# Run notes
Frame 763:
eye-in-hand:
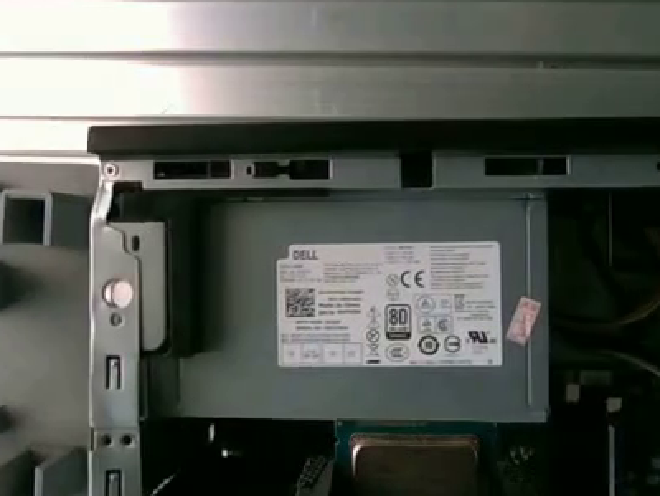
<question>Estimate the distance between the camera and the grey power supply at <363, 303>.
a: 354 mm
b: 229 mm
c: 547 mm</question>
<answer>b</answer>
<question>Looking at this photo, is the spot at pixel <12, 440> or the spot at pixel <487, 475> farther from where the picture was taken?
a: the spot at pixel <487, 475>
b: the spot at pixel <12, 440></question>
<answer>b</answer>
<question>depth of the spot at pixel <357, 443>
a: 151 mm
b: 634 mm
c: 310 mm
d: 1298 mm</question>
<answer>a</answer>
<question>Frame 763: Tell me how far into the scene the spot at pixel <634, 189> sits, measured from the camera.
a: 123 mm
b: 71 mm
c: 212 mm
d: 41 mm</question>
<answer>c</answer>
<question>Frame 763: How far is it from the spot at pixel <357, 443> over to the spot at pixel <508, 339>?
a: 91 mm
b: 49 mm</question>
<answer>a</answer>
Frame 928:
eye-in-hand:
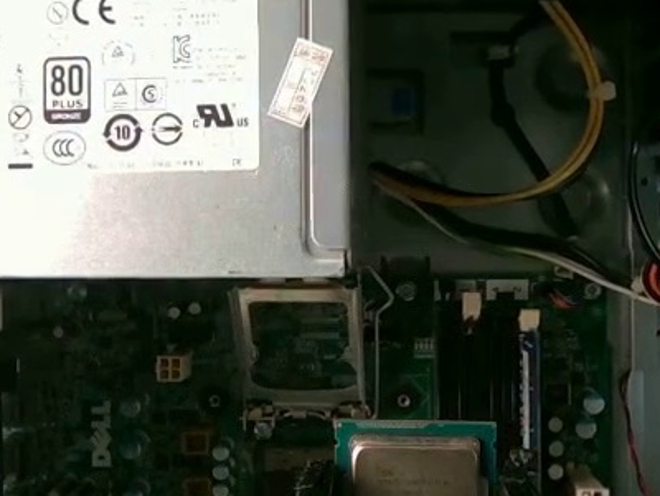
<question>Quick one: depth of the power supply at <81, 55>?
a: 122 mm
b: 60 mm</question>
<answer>a</answer>
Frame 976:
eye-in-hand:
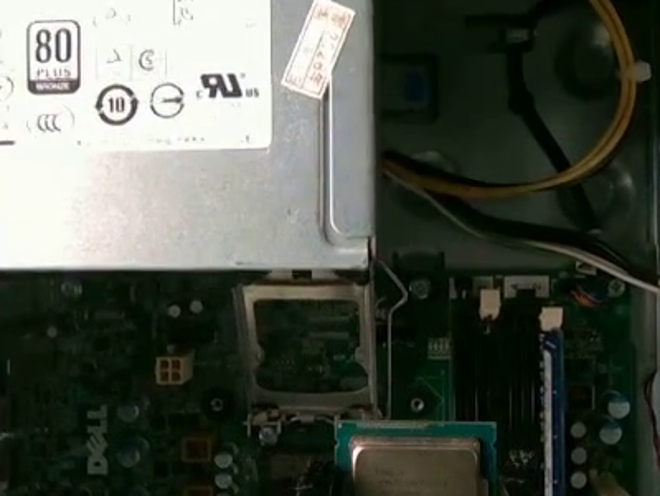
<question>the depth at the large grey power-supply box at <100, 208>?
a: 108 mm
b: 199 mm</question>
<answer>a</answer>
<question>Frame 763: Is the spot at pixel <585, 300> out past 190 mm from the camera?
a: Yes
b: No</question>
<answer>a</answer>
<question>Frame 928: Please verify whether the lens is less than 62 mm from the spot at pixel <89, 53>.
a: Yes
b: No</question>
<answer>b</answer>
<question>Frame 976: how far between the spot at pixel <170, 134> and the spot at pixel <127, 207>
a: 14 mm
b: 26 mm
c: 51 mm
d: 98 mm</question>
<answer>a</answer>
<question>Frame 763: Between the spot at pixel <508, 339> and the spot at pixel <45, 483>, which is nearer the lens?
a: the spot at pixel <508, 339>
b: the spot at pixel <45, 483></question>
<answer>a</answer>
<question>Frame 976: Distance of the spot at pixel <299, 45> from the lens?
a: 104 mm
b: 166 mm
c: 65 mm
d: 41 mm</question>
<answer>a</answer>
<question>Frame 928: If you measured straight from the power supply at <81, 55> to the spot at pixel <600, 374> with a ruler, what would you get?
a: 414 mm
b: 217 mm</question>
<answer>b</answer>
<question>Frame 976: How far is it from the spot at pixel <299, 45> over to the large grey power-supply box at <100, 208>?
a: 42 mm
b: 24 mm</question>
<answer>a</answer>
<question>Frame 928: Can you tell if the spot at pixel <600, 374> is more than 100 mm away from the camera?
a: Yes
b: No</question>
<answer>a</answer>
